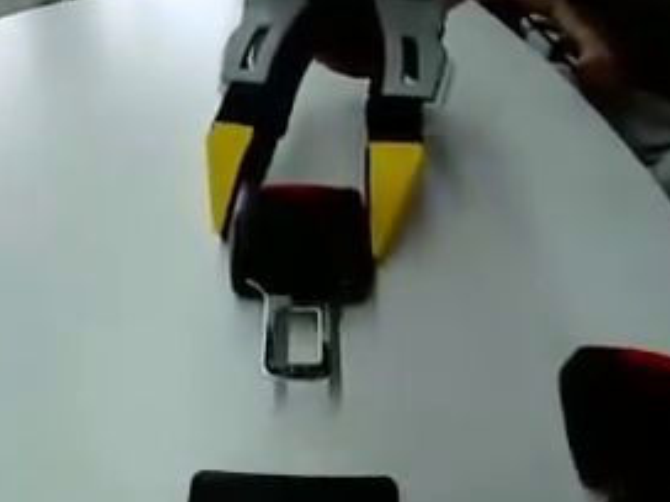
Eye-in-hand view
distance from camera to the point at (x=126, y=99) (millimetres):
321
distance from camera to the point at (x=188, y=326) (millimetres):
180
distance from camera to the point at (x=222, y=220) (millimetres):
208
